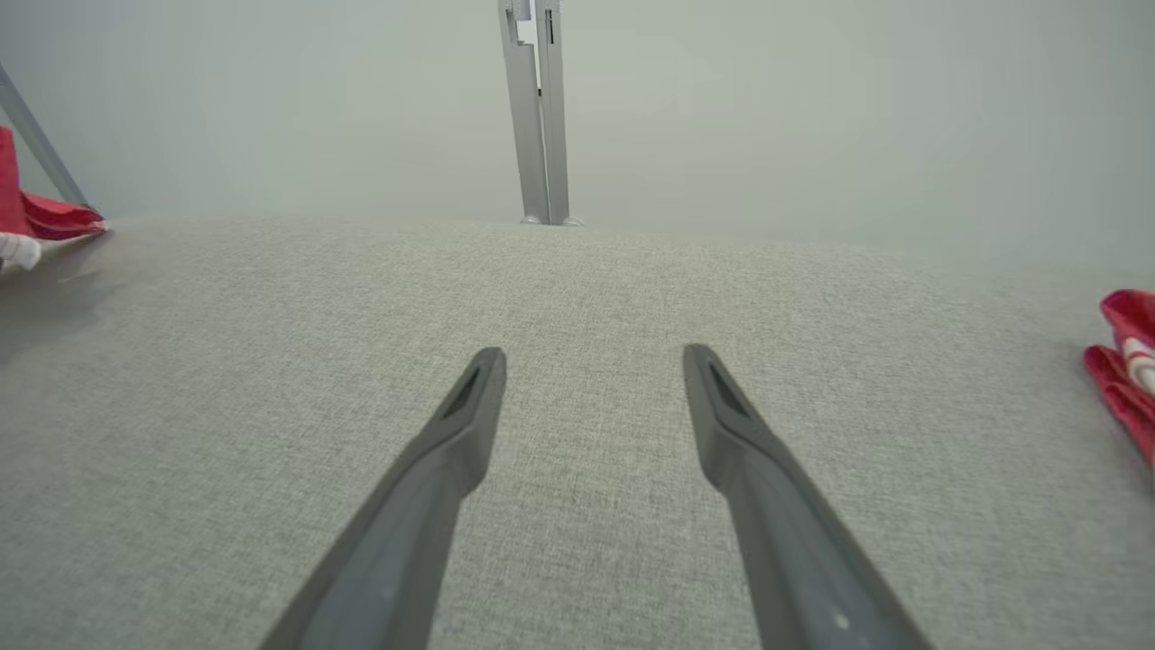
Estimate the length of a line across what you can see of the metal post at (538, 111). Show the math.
Actual size ≈ 7.5 cm
Edge pixels: (511, 114), (565, 110)
Size in pixels = √((565 - 511)² + (114 - 110)²) = 54 px
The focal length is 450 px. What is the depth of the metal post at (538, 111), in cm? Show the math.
Depth = focal length × actual size / size in pixels = 450 × 7.5 / 54 = 62.5 cm
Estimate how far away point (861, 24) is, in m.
0.46
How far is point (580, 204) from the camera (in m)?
0.66
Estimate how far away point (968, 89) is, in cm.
47.1
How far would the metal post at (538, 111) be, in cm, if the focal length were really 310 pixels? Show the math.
Depth = focal length × actual size / size in pixels = 310 × 7.5 / 54 = 43.1 cm
